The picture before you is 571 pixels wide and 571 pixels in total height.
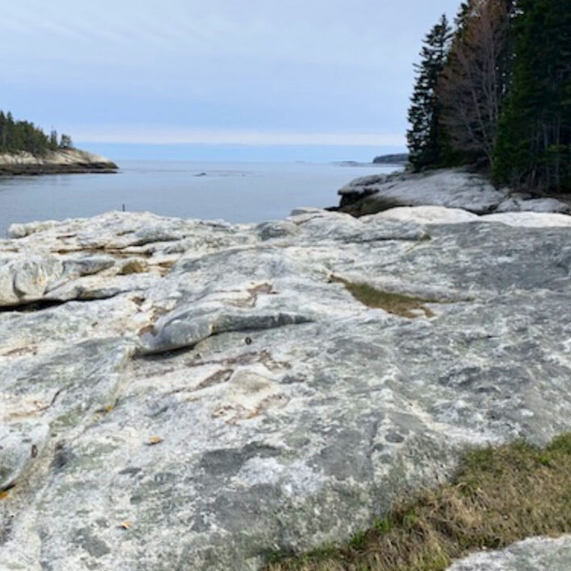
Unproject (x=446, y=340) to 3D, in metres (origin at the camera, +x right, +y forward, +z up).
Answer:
(2.75, 10.70, -0.93)

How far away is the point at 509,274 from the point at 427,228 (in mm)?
5203

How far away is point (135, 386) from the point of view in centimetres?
1023

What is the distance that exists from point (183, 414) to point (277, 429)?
151cm

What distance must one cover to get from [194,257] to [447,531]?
14045 millimetres

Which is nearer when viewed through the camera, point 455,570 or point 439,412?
point 455,570

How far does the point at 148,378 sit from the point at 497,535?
6191mm

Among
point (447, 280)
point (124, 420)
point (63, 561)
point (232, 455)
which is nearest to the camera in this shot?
point (63, 561)

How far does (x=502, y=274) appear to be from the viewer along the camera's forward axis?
15.1m

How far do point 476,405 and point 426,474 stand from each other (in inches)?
70.3

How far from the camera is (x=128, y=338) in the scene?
40.7 feet

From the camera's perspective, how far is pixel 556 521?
6.61 meters

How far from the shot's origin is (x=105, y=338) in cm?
1249

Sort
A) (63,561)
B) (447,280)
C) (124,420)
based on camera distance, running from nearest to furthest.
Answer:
1. (63,561)
2. (124,420)
3. (447,280)

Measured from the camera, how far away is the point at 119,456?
7.80m

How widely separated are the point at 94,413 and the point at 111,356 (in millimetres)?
2068

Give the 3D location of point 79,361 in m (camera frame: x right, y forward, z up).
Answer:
(-3.91, 11.37, -1.44)

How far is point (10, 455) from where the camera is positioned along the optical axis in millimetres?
7633

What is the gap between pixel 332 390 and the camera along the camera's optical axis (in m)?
9.06

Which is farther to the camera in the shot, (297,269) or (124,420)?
(297,269)

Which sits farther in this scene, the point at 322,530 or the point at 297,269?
the point at 297,269

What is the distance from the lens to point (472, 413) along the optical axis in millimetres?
8545

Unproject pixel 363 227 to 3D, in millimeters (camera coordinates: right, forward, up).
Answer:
(2723, 21394, 2057)
